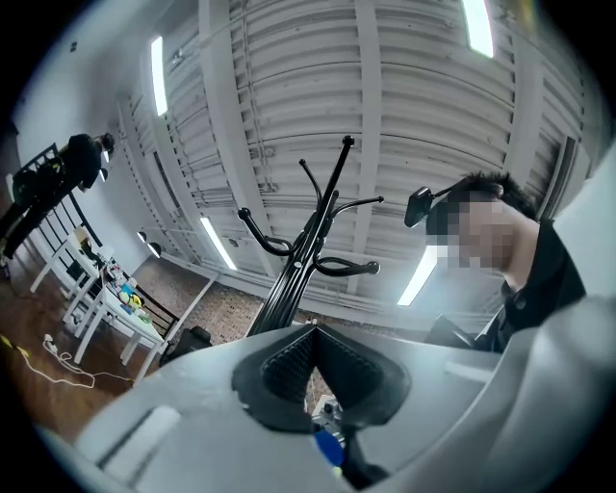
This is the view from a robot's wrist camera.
Which one is more distant from the lens: the rack at [311, 241] or the surface at [373, 235]? The surface at [373, 235]
Would you say the surface at [385, 131] or the surface at [224, 238] is farther from the camera? The surface at [224, 238]
The surface at [244, 325] or the surface at [313, 383], which one's closer? The surface at [313, 383]
closest to cam between the surface at [395, 253] and the surface at [223, 224]? The surface at [395, 253]
Distance from the rack at [311, 241] to the surface at [223, 224]? (Unit: m) 3.29 m
I'd like to know the distance between the surface at [313, 383] and the surface at [373, 235]. (Unit: m) 2.57 m
